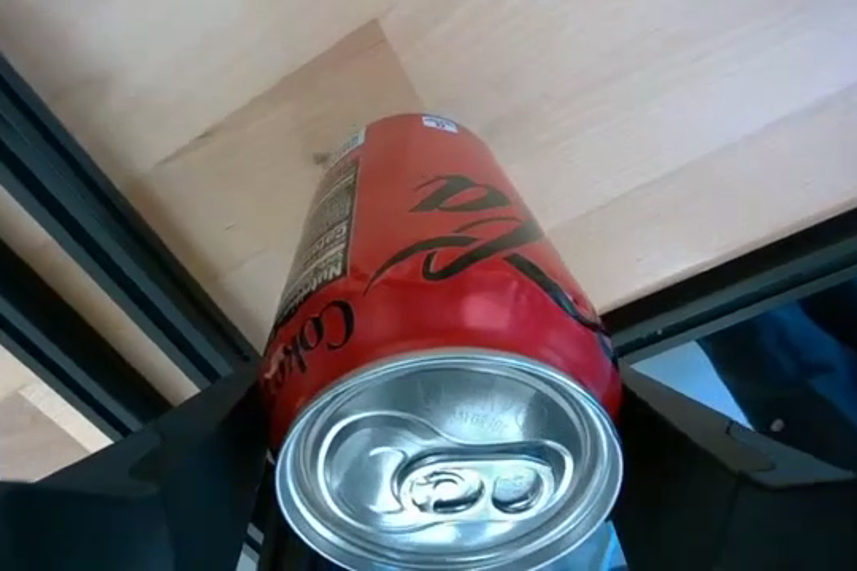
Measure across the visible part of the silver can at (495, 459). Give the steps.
Real size ~ 4.9 cm
Endpoints: (280, 459), (621, 459)
Apparent size = 621 - 280 = 341 px
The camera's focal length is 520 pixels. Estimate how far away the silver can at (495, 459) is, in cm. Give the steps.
Depth = focal length * real size / apparent size = 520 * 4.9 / 341 = 7.5 cm
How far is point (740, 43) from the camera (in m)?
0.154
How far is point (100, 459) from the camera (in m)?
0.064
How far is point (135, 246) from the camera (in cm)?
19.0
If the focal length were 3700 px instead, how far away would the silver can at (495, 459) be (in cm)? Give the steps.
Depth = focal length * real size / apparent size = 3700 * 4.9 / 341 = 53.2 cm
